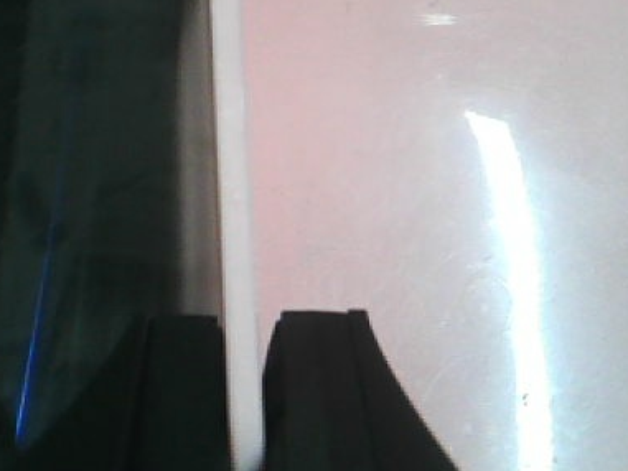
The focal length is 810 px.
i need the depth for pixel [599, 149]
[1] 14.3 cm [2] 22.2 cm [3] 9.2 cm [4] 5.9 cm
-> 2
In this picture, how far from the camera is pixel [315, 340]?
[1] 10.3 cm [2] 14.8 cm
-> 1
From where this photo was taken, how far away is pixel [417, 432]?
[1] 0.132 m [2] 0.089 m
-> 2
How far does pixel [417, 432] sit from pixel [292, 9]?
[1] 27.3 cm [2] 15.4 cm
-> 2
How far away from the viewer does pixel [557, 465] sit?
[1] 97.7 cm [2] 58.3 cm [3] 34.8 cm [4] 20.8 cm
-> 4
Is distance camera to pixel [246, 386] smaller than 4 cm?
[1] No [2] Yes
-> 1
